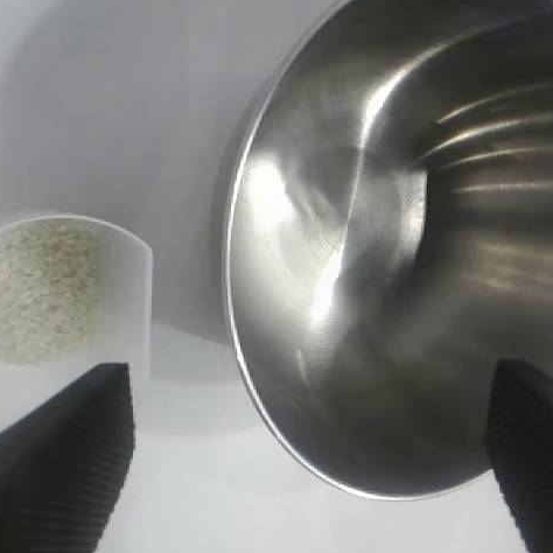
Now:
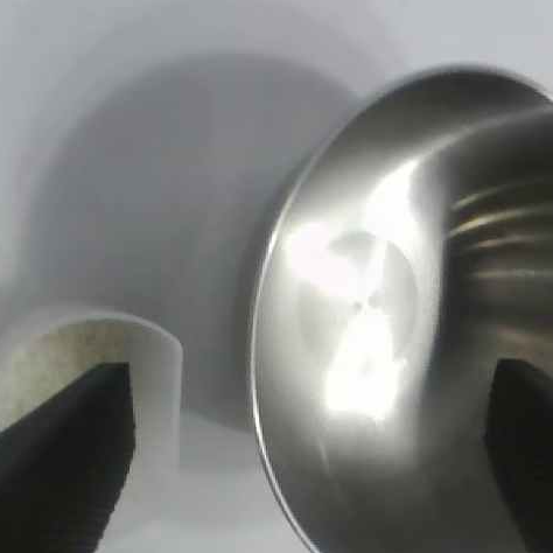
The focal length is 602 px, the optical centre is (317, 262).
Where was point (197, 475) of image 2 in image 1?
[172, 388]
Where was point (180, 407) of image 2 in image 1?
[153, 321]
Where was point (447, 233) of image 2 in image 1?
[434, 147]
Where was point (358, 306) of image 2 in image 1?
[340, 222]
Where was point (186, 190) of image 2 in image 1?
[155, 92]
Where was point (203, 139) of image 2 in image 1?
[174, 36]
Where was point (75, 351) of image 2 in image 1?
[40, 260]
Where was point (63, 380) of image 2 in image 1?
[29, 290]
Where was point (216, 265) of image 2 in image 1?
[189, 175]
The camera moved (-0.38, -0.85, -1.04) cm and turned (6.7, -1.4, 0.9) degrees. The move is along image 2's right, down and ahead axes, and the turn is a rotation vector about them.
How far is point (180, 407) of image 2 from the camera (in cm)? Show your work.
Same point in image 1: (153, 321)
Lens distortion: small
Corrected for the turn = (153, 321) rotated by (-6.7, 1.4, -0.9) degrees = (167, 395)
Parallax in x = 167 − 180 = -13 px
Pixels from centre = 167 − 317 = -150 px
Depth = (focal length × move right − pixels from centre × move ahead) / parallax = (602 × (-0.38) − (-150) × (-1.04)) / (-13) = (-228.76 − 156) / (-13) = -384.76 / (-13) = 29.6 cm
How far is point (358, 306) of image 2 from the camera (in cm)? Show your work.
Same point in image 1: (340, 222)
Lens distortion: small
Corrected for the turn = (340, 222) rotated by (-6.7, 1.4, -0.9) degrees = (355, 292)
Parallax in y = 292 − 306 = -14 px
Pixels from centre = 292 − 262 = 30 px
Depth = (focal length × move down − pixels from centre × move ahead) / parallax = (602 × (-0.85) − 30 × (-1.04)) / (-14) = (-511.7 − (-31.2)) / (-14) = -480.5 / (-14) = 34.3 cm
